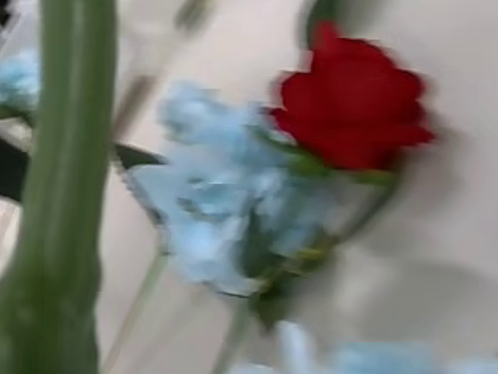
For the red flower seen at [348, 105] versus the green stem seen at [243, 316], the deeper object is the green stem.
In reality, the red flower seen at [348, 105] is 7.2 cm wide.
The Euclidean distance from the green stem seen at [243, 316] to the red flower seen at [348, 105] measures 14.6 cm.
